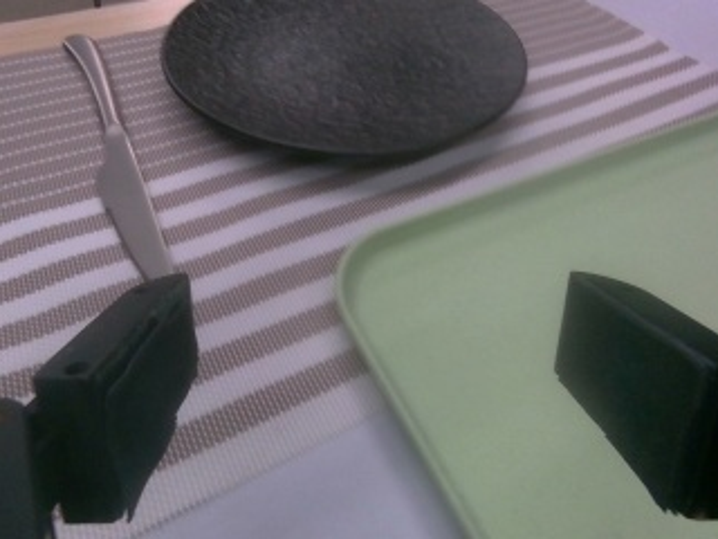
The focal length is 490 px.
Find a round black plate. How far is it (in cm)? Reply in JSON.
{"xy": [351, 77], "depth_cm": 28.3}
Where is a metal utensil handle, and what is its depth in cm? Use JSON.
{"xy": [79, 46], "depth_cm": 29.9}
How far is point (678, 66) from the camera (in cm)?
32.2
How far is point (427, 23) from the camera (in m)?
0.313
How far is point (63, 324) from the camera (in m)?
0.187
